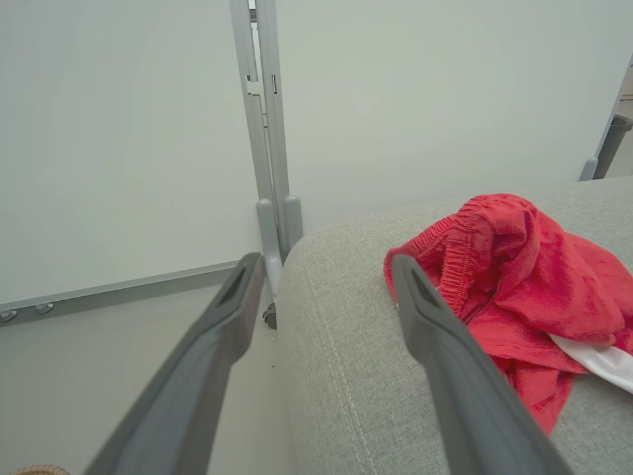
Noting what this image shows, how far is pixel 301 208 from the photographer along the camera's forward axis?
797mm

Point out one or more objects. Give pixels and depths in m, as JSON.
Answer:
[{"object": "dark bin", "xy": [612, 134], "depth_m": 0.970}, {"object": "seat", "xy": [355, 343], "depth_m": 0.274}]

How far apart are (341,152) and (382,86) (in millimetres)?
163

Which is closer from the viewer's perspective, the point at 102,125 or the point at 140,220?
the point at 102,125

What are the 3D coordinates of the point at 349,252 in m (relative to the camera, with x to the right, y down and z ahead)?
(0.038, 0.017, 0.374)

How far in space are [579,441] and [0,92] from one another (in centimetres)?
86.7

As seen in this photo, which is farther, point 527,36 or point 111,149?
point 527,36

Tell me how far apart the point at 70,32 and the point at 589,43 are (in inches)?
44.45

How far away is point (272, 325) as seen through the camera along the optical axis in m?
0.72

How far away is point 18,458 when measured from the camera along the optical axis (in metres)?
0.51

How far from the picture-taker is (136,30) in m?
0.54

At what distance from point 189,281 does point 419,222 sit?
2.262ft

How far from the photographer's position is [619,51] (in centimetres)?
80.0

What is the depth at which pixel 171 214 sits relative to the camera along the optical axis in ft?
2.36

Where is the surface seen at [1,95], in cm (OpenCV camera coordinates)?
(-54.8, -24.7, 53.1)

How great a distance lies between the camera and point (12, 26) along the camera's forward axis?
490mm

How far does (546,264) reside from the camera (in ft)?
0.74

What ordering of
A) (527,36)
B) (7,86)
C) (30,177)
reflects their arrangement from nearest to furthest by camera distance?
(7,86)
(30,177)
(527,36)
